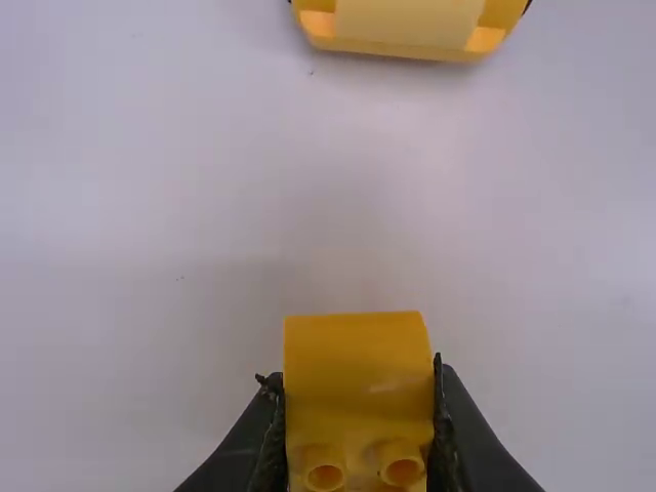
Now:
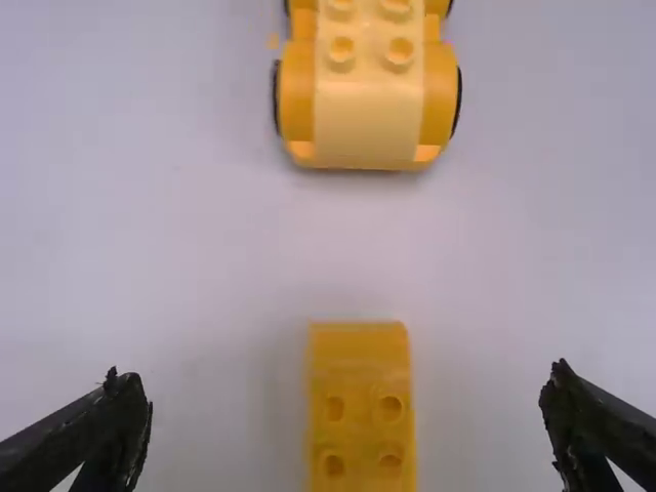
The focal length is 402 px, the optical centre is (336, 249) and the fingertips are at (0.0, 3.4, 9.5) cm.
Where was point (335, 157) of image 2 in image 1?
[362, 39]
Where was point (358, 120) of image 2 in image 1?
out of view
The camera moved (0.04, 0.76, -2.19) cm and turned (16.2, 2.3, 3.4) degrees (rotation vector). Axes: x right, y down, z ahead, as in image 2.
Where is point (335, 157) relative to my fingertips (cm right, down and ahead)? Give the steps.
Match in image 1: (362, 39)
Lens distortion: small, but the point shifts too little to triangulate reliably
Estimated depth ≈ 12.9 cm
Right of the camera = (x - centre x) * depth / focal length = (335 - 336) * 12.9 / 402 = 0.0 cm
Down from the camera = (y - centre y) * depth / focal length = (157 - 249) * 12.9 / 402 = -3.0 cm
Offset = (right, down, depth) - fingertips = (0.0, -3.0, 12.9) - (0.0, 3.4, 9.5) = (0.0, -6.4, 3.4) cm
Between the fingers? no
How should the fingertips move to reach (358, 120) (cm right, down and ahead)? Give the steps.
Match in image 1: out of view, so can't triangulate
Estimated depth ≈ 11.8 cm
Right of the camera = (x - centre x) * depth / focal length = (358 - 336) * 11.8 / 402 = 0.6 cm
Down from the camera = (y - centre y) * depth / focal length = (120 - 249) * 11.8 / 402 = -3.8 cm
Offset = (right, down, depth) - fingertips = (0.6, -3.8, 11.8) - (0.0, 3.4, 9.5) = (0.6, -7.2, 2.3) cm
Between the fingers? no
